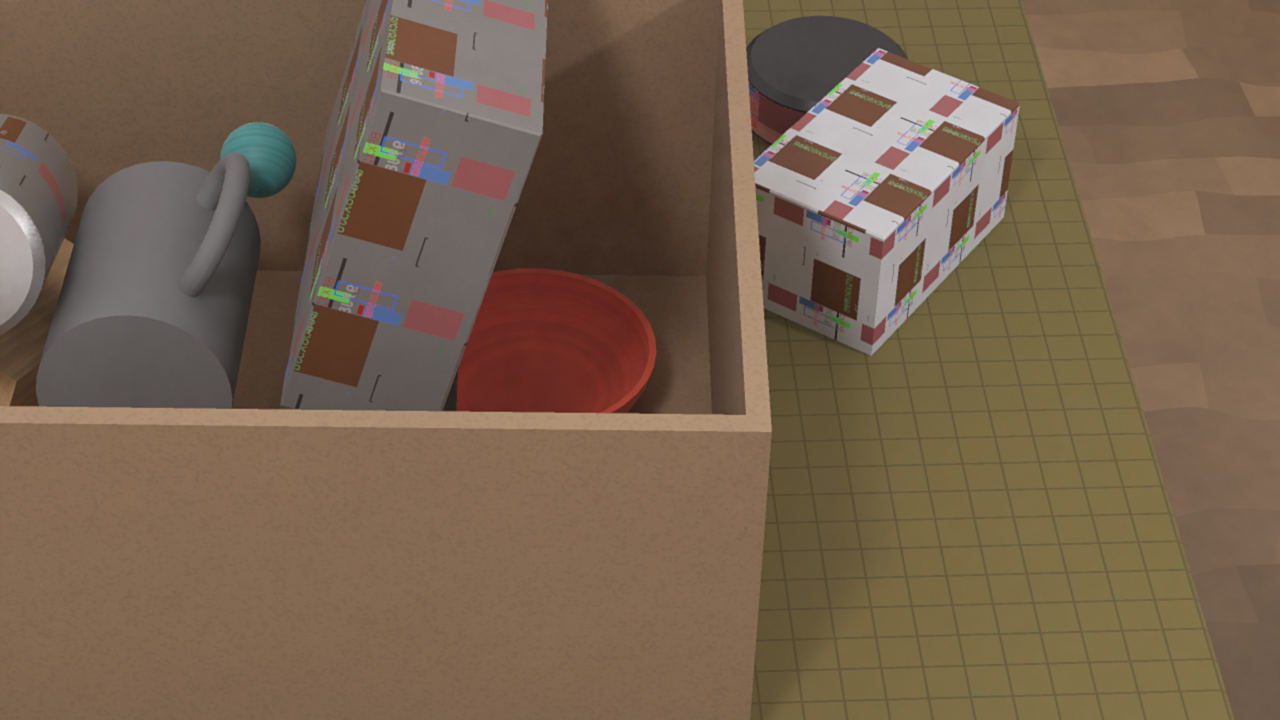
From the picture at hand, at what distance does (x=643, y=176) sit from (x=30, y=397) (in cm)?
29.9

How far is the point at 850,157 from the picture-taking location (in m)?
1.247

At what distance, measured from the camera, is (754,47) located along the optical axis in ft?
4.506

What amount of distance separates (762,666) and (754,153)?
34.9cm

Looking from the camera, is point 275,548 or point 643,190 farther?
point 643,190

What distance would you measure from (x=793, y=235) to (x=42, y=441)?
404 millimetres

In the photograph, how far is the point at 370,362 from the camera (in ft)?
3.351

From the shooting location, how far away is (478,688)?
3.418 feet

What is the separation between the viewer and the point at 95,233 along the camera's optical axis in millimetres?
1091

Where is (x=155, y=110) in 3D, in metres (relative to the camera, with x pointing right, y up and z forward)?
(-0.218, 0.112, 1.219)

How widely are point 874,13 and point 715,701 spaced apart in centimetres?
53.2

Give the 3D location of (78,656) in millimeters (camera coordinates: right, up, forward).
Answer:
(-213, -113, 1028)

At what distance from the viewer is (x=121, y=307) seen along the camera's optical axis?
1.037 meters

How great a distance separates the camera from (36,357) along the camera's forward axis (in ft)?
3.659

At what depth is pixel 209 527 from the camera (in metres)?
0.984

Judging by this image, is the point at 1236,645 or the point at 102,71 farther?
the point at 1236,645

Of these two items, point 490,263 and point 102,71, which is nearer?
point 490,263
